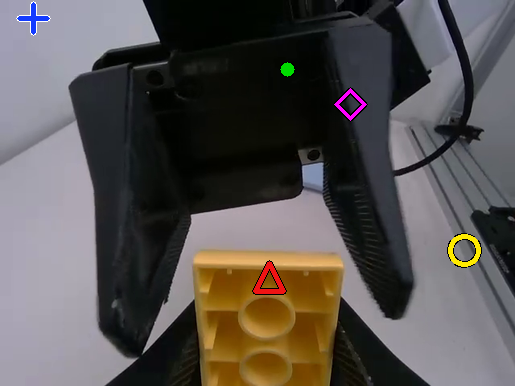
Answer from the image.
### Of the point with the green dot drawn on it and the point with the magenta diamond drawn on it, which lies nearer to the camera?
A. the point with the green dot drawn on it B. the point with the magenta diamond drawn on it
B. the point with the magenta diamond drawn on it

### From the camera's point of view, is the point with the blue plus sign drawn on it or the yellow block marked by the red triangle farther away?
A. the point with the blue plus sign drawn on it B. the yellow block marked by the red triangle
A. the point with the blue plus sign drawn on it

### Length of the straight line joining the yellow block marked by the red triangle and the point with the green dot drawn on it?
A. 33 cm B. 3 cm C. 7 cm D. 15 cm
C. 7 cm

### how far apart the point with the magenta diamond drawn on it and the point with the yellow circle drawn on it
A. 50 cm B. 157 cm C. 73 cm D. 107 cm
A. 50 cm

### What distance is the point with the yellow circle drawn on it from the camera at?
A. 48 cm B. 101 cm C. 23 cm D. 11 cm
A. 48 cm

